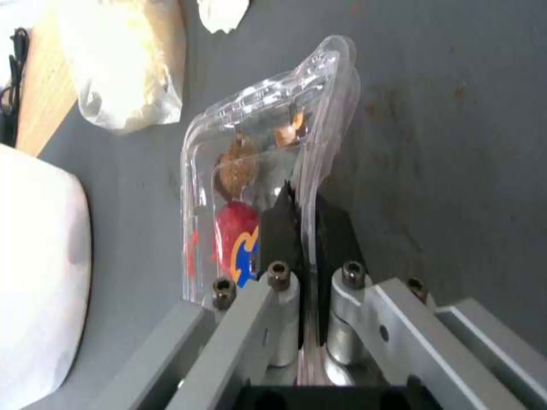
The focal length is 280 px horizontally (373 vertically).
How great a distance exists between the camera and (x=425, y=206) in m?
0.105

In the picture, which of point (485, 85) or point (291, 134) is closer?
point (485, 85)

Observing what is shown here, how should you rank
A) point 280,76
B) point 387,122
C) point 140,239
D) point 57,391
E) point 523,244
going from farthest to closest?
point 57,391 > point 140,239 > point 280,76 > point 387,122 > point 523,244

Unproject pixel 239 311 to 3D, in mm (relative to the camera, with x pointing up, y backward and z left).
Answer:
(-22, -76, 9)

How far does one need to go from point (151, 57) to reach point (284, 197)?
12.6cm

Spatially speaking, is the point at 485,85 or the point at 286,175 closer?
the point at 485,85

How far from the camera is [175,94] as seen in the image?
0.623 feet

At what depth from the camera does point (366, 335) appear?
8.5 centimetres

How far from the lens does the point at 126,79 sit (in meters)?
0.183

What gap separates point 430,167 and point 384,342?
0.185ft

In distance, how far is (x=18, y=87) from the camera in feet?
1.828

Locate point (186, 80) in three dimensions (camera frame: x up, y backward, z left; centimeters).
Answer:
(6.6, -19.6, 6.1)

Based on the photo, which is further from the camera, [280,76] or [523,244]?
[280,76]

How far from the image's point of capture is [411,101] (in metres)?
0.111

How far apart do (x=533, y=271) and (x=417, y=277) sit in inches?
1.30

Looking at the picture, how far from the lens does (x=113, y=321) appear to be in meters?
0.221

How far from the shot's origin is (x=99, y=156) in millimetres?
268

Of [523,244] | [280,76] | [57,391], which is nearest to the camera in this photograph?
[523,244]

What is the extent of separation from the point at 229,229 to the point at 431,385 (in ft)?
0.350

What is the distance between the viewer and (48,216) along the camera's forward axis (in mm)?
253

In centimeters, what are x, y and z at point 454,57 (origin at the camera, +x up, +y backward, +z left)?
(4.2, -10.4, -6.9)

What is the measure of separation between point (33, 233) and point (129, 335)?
4.63 inches
